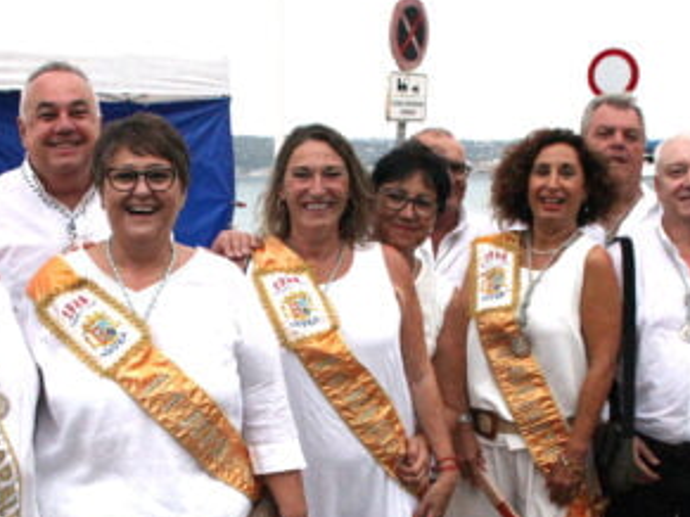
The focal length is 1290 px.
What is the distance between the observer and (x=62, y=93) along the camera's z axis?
3.42 meters

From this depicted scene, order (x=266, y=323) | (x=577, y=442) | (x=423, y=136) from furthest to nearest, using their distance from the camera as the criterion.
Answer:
(x=423, y=136) → (x=577, y=442) → (x=266, y=323)

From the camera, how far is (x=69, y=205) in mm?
3525

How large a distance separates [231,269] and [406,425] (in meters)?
0.66

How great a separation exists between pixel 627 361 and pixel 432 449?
695 mm

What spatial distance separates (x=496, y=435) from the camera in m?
3.76

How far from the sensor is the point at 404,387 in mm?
3316

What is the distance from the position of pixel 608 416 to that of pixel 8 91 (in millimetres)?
5848

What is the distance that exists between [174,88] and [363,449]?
22.2 ft

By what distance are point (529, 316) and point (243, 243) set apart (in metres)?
0.86

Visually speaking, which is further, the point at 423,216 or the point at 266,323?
the point at 423,216

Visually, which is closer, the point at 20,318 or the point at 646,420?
the point at 20,318

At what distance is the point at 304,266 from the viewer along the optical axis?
3.26 metres

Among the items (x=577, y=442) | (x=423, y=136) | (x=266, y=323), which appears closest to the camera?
(x=266, y=323)

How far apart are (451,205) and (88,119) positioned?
4.50ft

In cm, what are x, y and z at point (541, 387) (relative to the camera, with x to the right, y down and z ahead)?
(55, 37, 368)

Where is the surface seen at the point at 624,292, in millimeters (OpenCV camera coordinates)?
(788, 102, 3744)

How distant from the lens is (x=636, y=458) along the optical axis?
3651 mm

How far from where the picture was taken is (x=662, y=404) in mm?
3728

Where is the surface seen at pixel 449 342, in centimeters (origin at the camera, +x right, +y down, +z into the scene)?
(30, 24, 374)

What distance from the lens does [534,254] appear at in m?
3.78

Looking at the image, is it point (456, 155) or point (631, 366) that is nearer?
point (631, 366)

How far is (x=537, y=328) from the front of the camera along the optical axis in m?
3.69
